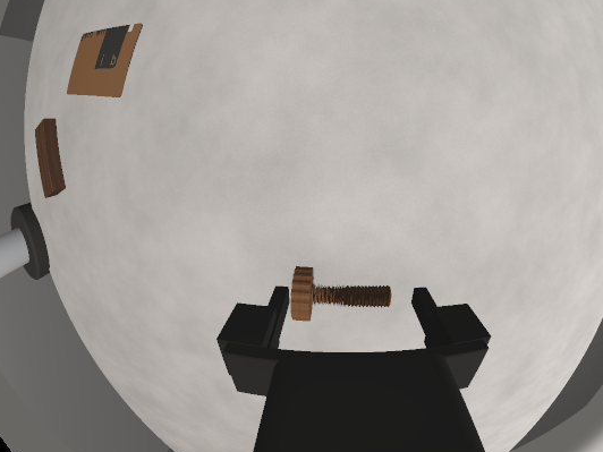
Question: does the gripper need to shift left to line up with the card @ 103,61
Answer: Yep.

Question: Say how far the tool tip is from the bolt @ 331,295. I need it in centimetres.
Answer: Roughly 1.0 cm.

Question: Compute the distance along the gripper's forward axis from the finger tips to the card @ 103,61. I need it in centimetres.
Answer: Roughly 2.0 cm.

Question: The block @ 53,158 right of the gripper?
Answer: Nope.

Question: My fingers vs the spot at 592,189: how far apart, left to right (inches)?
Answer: Right: 7.8 in.

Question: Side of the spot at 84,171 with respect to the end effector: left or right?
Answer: Left.

